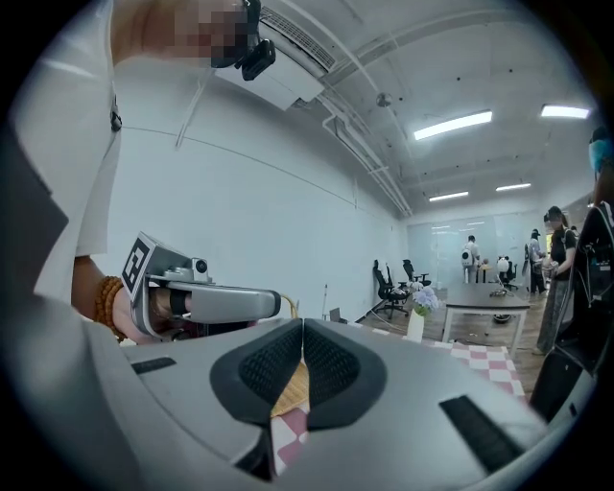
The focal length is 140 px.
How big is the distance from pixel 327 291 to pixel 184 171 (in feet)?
6.111

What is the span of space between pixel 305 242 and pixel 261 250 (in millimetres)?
515

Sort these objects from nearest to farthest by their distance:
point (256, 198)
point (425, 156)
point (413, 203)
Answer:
point (256, 198) < point (425, 156) < point (413, 203)

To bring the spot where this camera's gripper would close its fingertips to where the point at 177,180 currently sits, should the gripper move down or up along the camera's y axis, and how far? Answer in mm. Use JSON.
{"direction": "up", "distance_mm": 500}

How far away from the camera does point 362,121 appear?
5.399 ft

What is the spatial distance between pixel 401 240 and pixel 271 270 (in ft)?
15.378

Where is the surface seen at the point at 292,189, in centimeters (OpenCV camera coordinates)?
(-13.6, -58.0, 147.6)

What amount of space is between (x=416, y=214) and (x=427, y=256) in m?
1.458

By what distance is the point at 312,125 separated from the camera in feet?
5.928

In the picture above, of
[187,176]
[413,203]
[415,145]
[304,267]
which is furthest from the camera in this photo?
[413,203]

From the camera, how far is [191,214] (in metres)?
0.848

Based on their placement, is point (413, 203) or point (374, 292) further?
point (413, 203)

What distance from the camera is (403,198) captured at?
3.095m

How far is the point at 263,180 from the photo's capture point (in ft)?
4.112

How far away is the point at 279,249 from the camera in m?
1.327

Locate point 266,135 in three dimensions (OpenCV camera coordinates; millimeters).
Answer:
(-408, -1144, 1287)

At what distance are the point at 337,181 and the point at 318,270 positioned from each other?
1.371 meters

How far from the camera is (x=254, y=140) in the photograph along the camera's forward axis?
120.0 cm

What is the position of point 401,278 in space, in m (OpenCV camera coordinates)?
(3.070, 1.108, 4.022)

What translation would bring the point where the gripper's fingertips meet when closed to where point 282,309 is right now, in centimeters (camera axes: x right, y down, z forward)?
(-20.6, 57.2, 118.9)

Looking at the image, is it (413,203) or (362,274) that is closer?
(362,274)

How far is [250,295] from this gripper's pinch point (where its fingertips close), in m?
0.040

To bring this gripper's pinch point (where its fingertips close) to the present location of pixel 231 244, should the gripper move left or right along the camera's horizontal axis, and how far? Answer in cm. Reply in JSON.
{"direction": "left", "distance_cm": 55.6}

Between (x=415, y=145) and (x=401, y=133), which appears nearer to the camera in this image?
(x=401, y=133)

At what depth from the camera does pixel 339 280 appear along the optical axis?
190.7 centimetres

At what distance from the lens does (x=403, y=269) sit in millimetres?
4069

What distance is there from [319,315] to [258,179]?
161.3 cm
